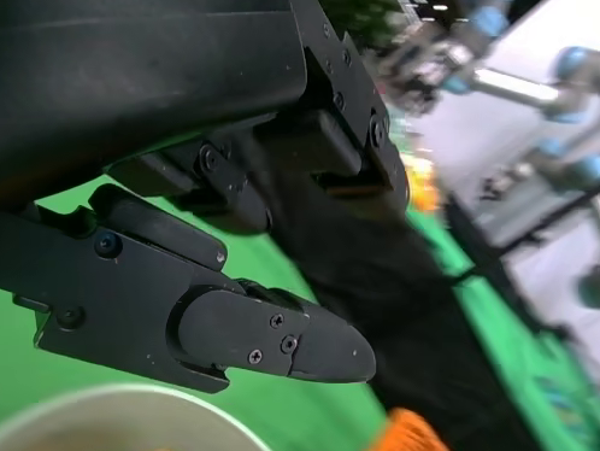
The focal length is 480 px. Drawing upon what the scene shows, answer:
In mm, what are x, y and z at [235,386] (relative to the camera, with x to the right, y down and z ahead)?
(-56, 141, 416)

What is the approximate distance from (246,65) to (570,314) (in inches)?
74.97

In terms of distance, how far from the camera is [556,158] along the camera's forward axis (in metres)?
1.330

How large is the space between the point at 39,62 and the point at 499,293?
1.170m

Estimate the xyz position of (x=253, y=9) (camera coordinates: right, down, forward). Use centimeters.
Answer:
(-0.7, -3.5, 7.7)

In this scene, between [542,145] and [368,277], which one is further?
[542,145]

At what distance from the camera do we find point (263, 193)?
1.013 meters

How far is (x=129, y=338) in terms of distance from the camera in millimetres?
90

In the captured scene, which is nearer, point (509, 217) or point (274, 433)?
point (274, 433)

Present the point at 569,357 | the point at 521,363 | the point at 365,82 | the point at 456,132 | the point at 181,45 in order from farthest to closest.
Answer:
the point at 456,132 → the point at 569,357 → the point at 521,363 → the point at 365,82 → the point at 181,45

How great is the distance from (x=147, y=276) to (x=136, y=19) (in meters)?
0.048

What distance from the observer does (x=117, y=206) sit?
0.302ft

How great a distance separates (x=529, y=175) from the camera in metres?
1.422

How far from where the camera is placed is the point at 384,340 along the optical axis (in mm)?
952

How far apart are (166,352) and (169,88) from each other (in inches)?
2.11

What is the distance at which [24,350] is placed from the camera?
11.38 inches

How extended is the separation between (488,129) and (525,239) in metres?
0.822

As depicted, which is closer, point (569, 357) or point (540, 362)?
point (540, 362)

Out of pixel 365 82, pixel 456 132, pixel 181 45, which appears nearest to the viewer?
pixel 181 45

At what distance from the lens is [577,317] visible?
1661mm

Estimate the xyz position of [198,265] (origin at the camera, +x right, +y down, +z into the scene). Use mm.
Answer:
(-21, 8, 100)

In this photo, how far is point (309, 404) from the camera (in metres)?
0.475

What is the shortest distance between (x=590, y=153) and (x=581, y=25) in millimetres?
524
